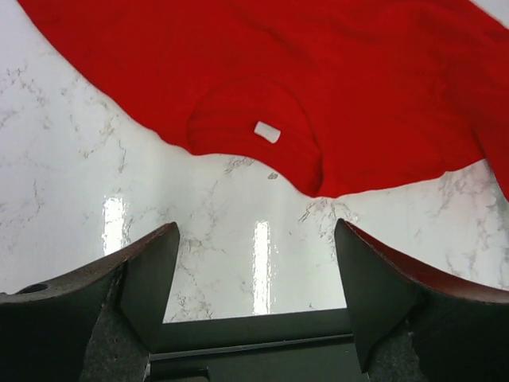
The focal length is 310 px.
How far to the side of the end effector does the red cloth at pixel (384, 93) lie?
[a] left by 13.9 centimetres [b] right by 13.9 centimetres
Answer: b
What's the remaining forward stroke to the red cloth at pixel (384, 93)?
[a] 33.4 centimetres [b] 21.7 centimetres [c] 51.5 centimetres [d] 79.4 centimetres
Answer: b
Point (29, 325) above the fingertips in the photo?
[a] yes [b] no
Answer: b
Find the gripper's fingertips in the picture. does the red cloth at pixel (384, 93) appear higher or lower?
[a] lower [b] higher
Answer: b
